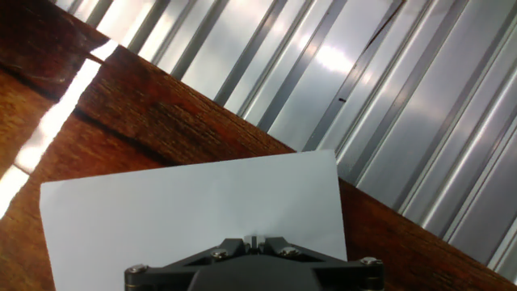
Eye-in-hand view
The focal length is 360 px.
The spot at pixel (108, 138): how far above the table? It's 0.0 inches up.
